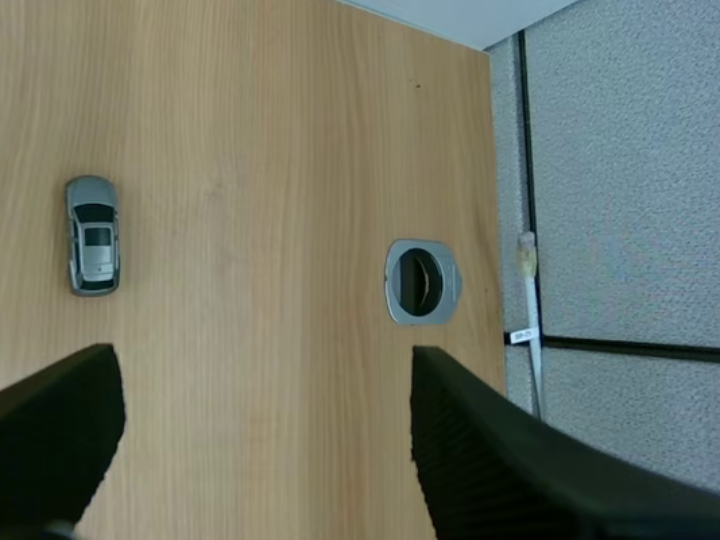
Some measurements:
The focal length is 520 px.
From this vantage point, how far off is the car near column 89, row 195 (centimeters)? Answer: roughly 29.2cm
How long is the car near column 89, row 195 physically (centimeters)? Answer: roughly 6.7cm
